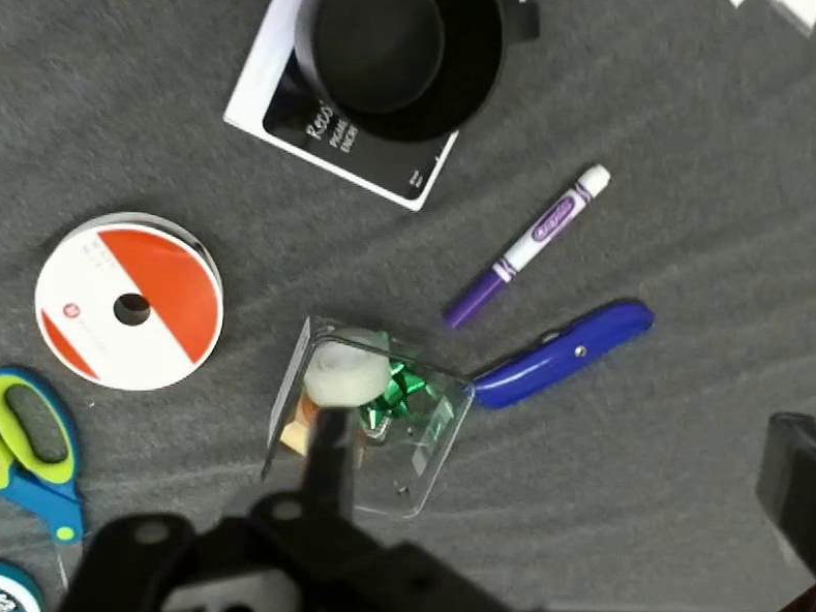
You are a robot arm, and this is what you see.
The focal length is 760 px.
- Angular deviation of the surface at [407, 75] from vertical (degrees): 75°
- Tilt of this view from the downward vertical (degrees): 24°
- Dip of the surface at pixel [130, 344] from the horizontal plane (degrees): 2°
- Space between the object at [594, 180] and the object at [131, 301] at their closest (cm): 14.3 centimetres
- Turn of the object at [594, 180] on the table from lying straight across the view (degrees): 45°
